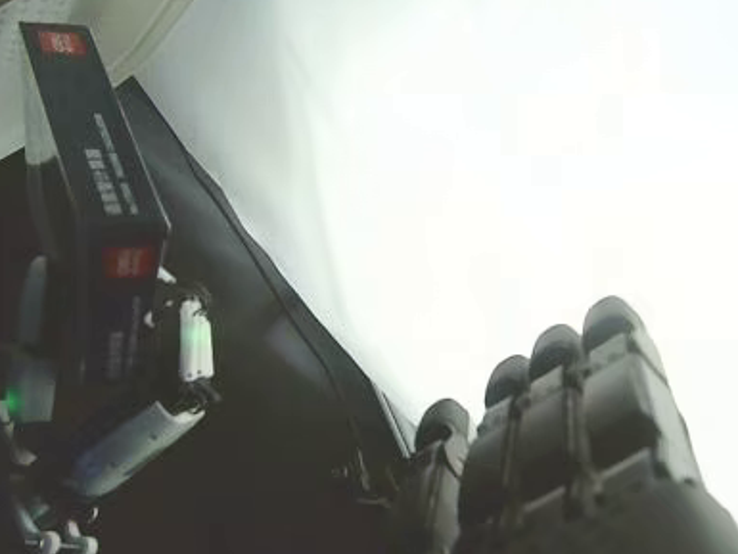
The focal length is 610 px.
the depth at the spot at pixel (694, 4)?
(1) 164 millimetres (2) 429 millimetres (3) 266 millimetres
3
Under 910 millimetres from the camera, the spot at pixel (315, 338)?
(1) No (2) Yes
2
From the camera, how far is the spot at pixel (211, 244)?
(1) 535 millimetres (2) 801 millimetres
1
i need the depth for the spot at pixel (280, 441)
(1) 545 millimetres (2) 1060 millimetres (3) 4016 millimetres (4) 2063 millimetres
1
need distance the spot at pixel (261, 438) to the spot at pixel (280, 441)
17 millimetres
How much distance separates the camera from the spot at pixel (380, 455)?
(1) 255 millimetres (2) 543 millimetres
2
